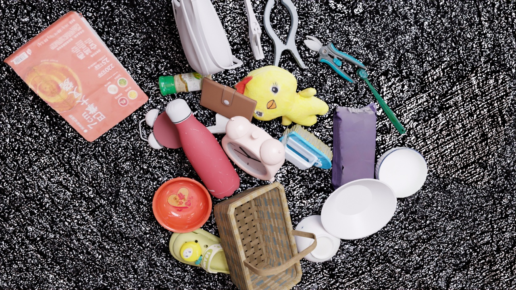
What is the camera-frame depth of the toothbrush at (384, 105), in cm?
85.7
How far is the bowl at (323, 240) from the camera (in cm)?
88.6
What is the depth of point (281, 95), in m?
0.745
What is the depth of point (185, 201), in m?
0.818
